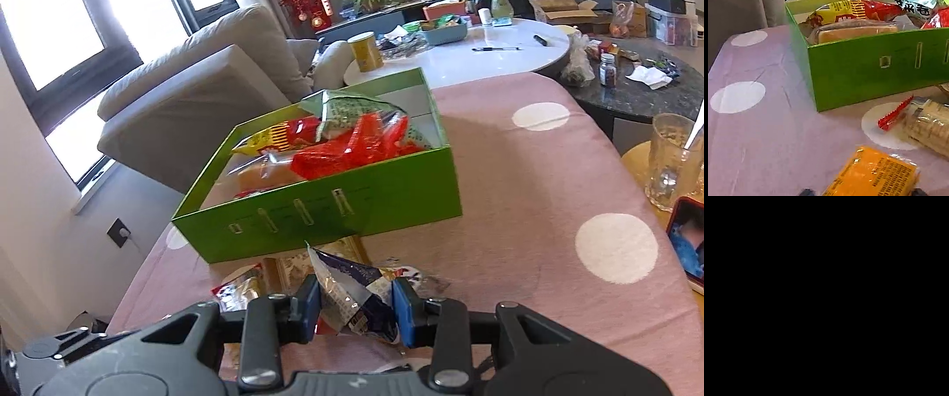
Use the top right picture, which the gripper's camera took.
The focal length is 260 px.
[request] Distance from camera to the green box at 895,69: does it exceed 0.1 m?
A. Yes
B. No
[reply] A.
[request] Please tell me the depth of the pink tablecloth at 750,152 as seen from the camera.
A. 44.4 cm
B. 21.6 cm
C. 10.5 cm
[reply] B.
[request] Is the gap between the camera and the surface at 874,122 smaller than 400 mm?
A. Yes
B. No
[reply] A.
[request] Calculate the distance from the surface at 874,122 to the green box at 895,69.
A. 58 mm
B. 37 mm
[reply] A.
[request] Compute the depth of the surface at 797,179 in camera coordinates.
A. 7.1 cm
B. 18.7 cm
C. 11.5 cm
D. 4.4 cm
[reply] B.
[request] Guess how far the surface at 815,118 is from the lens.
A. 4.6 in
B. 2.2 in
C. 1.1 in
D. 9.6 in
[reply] D.
